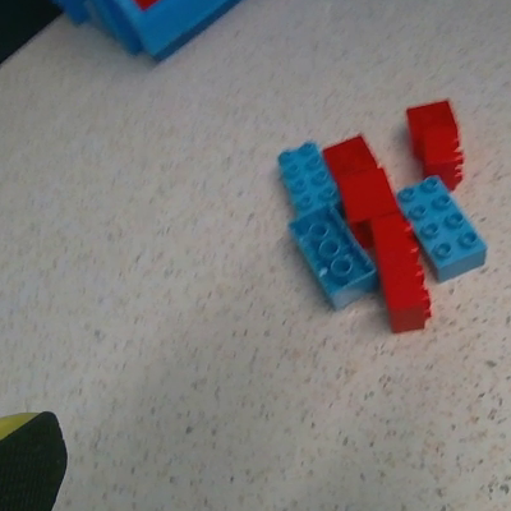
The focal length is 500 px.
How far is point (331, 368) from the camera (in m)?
0.29
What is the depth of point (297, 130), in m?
0.41
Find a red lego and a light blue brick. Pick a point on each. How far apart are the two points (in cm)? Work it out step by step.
Red lego: at (351, 156), depth ≈ 34.5 cm
Light blue brick: at (309, 183), depth ≈ 34.6 cm
Gap in the image plane ≈ 3.5 cm
Depth gap = 34.6 − 34.5 = 0.1 cm
Total distance = √(gap in the image plane² + depth gap²) = √(3.5² + 0.1²) = 3.5 cm
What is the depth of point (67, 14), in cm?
63.5
